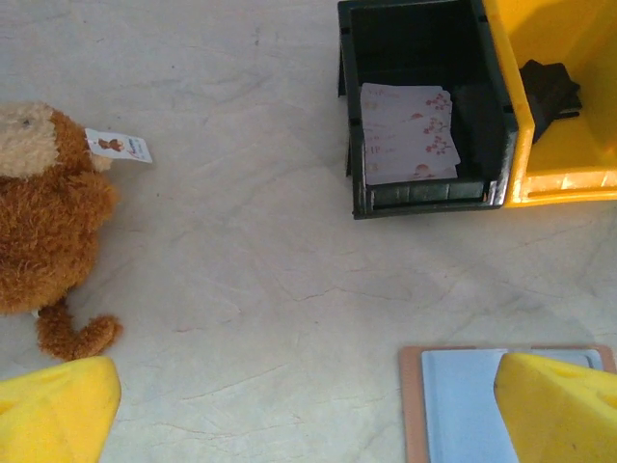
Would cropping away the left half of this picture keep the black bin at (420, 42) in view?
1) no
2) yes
2
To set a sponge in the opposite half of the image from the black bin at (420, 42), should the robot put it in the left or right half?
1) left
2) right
1
